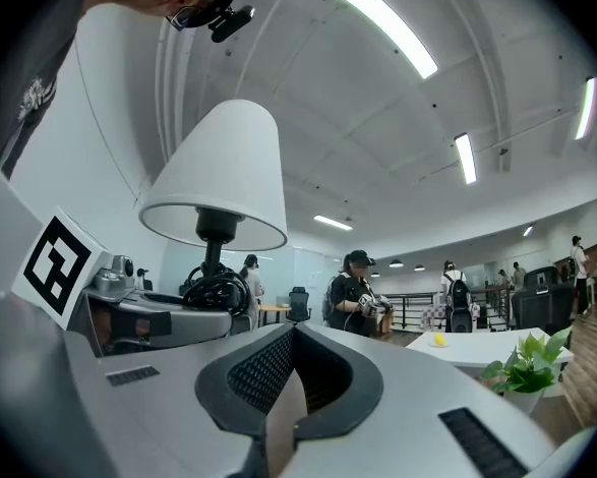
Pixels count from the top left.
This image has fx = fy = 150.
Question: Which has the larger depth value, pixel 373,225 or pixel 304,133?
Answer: Pixel 373,225.

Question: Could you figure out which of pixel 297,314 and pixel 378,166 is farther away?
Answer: Pixel 297,314.

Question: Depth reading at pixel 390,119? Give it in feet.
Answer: About 6.4 ft.

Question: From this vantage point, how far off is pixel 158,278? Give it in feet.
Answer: About 8.3 ft.

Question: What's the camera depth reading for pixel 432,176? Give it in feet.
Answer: About 9.2 ft.

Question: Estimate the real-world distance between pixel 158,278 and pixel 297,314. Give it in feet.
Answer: About 10.7 ft.

